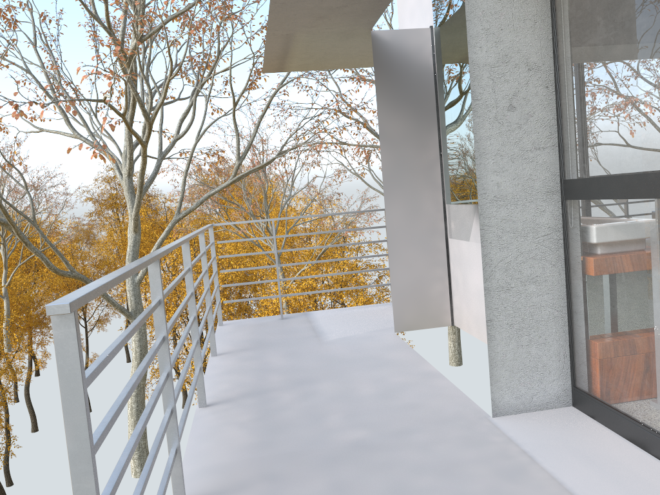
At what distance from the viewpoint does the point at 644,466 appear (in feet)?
6.96

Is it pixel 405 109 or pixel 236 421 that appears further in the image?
pixel 405 109

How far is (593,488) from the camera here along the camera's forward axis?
2008 mm

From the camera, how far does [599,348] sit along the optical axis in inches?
85.4

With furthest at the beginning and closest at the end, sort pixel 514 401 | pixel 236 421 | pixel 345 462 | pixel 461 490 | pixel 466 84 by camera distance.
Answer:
pixel 466 84, pixel 236 421, pixel 514 401, pixel 345 462, pixel 461 490

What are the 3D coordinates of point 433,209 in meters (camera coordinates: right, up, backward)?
(0.81, 0.25, -4.45)

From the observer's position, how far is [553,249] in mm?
2675

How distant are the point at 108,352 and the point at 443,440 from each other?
5.44ft

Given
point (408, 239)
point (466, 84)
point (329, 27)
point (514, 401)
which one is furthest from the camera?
point (408, 239)

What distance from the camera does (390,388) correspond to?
321cm

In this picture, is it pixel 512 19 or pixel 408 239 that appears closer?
pixel 512 19

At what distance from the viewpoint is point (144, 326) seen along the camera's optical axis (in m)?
15.7

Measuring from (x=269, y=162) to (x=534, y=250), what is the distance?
577 inches

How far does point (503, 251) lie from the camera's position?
2.64 meters

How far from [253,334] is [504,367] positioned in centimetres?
260

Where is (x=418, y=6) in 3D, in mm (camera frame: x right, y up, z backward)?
(722, 1921, -4658)

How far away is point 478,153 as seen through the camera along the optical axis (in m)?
2.59

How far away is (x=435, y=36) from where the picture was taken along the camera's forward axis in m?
3.71

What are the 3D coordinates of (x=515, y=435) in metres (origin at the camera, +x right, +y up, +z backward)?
(0.81, -0.84, -2.48)

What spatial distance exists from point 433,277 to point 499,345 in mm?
1830

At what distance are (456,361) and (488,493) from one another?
1900cm

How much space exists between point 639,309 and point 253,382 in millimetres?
2250

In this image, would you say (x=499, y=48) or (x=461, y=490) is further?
(x=499, y=48)
